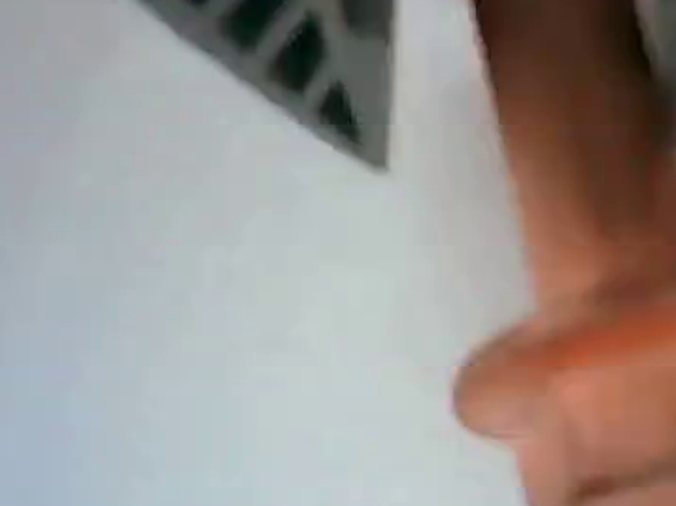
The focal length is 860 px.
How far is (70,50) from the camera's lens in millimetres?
135

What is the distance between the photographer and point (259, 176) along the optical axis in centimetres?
13.1

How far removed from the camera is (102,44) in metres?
0.134

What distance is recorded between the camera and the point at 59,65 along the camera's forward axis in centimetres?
13.5

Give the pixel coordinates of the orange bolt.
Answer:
(622, 403)
